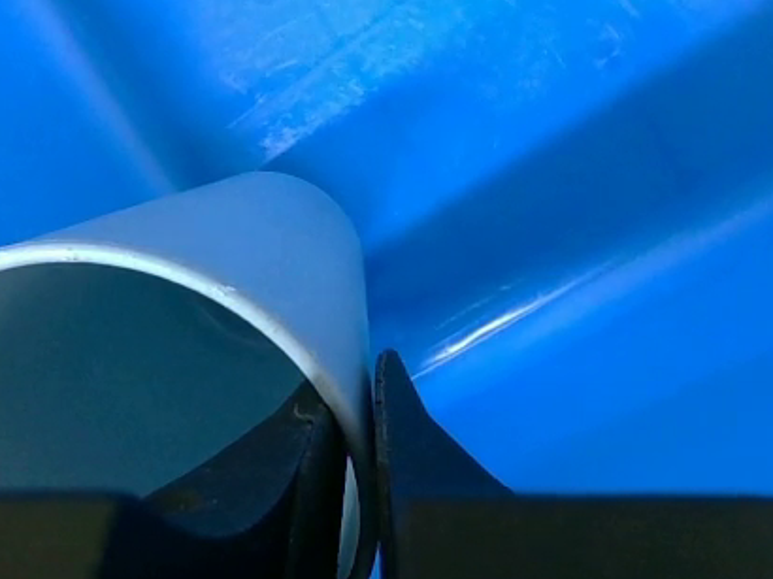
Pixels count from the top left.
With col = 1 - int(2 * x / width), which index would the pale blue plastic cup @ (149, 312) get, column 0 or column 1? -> column 1
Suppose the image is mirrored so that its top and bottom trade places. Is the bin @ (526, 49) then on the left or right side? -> right
